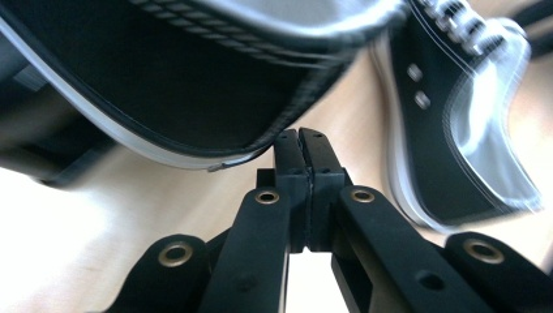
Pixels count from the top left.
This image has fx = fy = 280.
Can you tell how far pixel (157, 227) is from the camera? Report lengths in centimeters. Approx. 19.3 cm
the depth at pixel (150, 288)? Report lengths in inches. Approx. 2.1 in
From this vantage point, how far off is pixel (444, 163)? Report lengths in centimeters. Approx. 18.0 cm
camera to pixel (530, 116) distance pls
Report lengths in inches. Approx. 10.5 in
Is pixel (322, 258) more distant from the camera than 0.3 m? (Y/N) N
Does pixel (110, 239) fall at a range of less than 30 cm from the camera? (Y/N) Y
